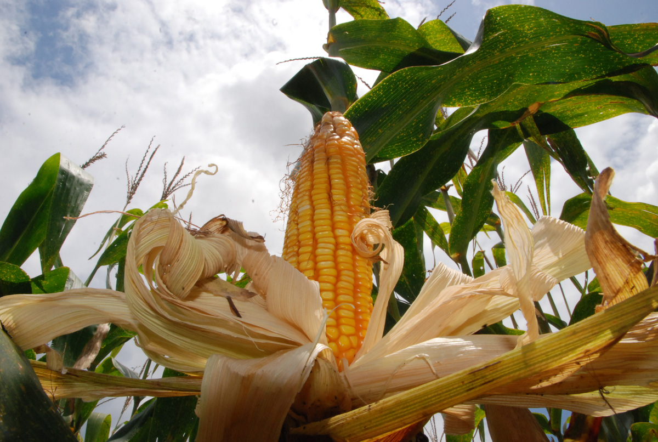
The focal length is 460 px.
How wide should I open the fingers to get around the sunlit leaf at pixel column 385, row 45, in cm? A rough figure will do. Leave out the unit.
7
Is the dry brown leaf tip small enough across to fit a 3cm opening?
No.
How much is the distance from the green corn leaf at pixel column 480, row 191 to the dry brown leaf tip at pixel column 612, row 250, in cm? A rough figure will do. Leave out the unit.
36
